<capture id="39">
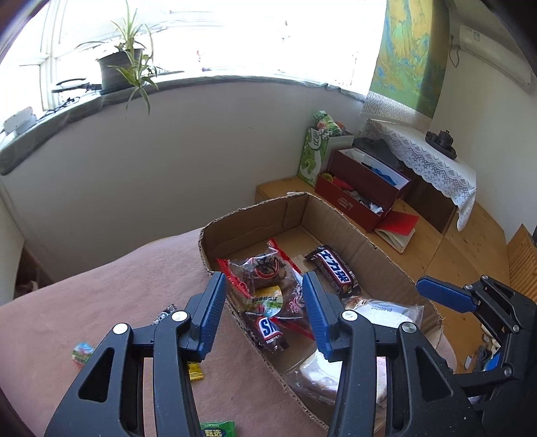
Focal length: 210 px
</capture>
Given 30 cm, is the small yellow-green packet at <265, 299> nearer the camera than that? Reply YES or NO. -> YES.
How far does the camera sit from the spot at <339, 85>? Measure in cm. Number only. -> 69.5
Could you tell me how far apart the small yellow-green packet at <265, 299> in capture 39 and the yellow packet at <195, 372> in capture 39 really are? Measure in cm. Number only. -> 10.5
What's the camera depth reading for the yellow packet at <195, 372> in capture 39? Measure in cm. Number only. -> 15.6
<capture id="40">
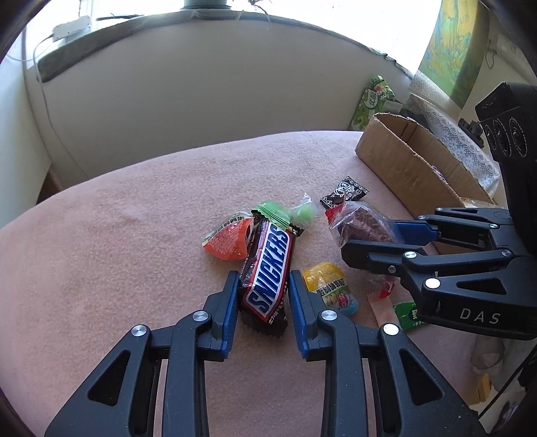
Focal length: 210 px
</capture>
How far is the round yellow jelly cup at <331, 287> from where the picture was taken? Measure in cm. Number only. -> 12.0
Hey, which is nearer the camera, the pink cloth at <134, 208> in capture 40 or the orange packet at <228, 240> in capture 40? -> orange packet
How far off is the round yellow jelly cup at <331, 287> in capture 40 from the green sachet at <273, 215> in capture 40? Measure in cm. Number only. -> 5.9
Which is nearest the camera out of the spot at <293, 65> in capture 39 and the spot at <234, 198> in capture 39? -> spot at <234, 198> in capture 39
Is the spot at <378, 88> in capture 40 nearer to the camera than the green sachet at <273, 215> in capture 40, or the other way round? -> green sachet at <273, 215> in capture 40
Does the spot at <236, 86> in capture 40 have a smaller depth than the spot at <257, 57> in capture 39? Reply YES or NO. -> YES.
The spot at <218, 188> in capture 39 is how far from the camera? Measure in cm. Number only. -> 73.7
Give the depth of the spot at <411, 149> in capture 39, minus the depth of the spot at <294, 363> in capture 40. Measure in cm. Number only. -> 68.7
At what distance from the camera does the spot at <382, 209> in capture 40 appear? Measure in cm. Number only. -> 19.3
